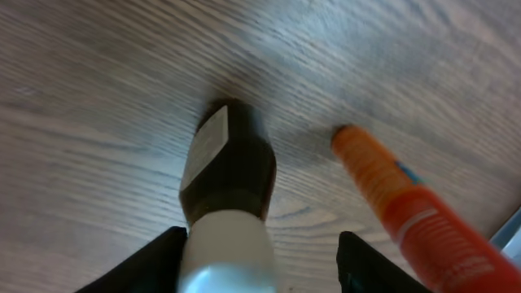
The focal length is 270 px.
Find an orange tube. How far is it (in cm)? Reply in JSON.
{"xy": [458, 264], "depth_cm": 8.7}
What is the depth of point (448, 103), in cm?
17.8
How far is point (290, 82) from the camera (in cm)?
16.3
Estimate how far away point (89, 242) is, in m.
0.208
